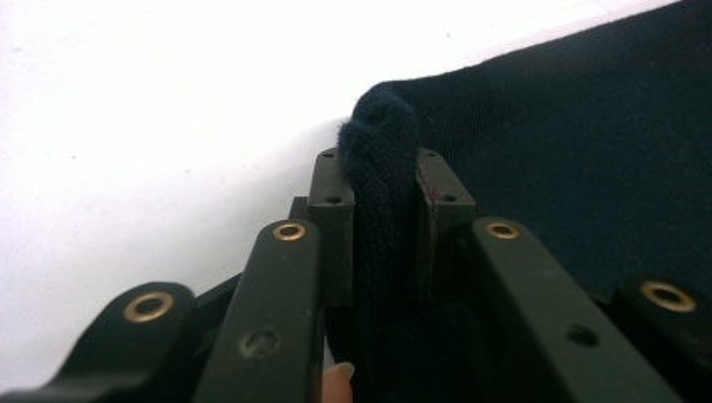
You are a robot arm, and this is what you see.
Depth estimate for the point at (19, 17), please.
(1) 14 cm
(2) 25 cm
(1)
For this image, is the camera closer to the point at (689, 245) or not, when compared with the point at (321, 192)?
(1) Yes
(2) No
(2)
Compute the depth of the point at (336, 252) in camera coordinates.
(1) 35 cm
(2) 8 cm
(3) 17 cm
(2)
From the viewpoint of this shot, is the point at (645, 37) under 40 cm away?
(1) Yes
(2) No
(1)
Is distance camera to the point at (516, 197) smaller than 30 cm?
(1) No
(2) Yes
(2)
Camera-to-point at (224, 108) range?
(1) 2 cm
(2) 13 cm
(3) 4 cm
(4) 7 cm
(2)
